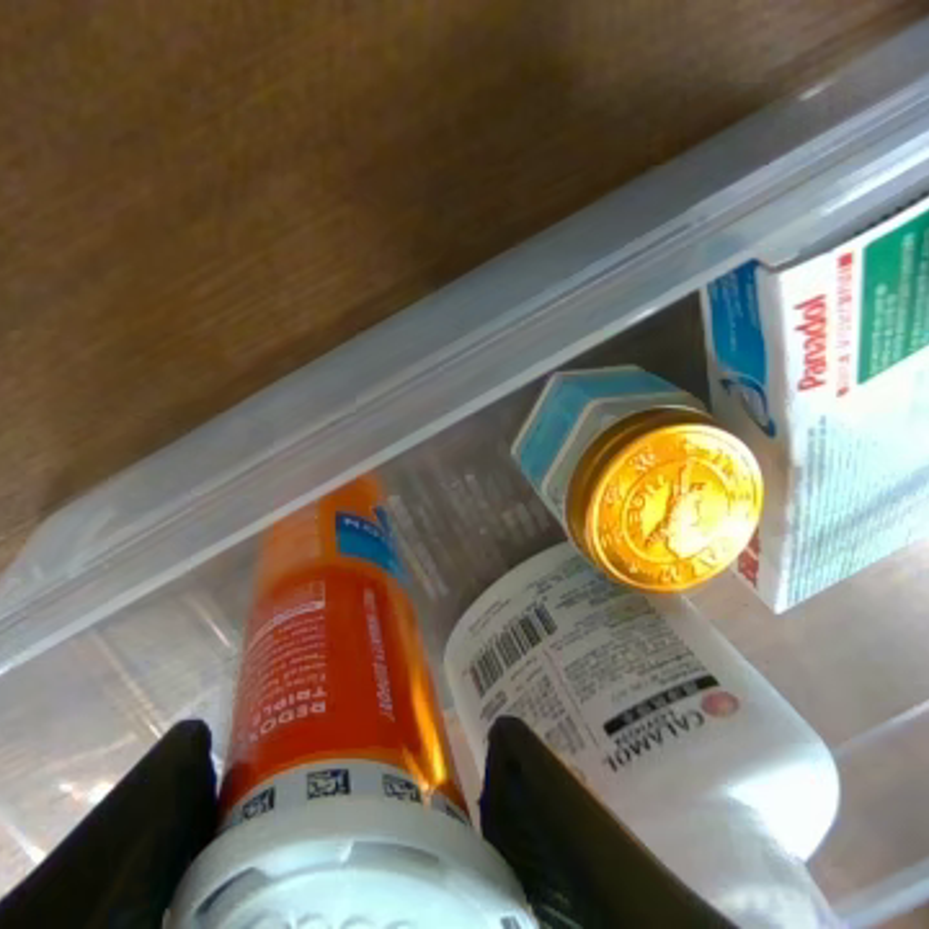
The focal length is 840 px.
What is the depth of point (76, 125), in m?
0.19
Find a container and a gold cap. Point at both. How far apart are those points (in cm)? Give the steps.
Container: pixel (618, 672), depth ≈ 17.3 cm
Gold cap: pixel (669, 478), depth ≈ 16.9 cm
Offset in the image plane ≈ 4.1 cm
Depth offset = 17.3 - 16.9 = 0.4 cm
Total distance = sqrt(offset in the image plane^2 + depth offset^2) = sqrt(4.1^2 + 0.4^2) = 4.1 cm
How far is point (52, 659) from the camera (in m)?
0.23
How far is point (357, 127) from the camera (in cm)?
19.8
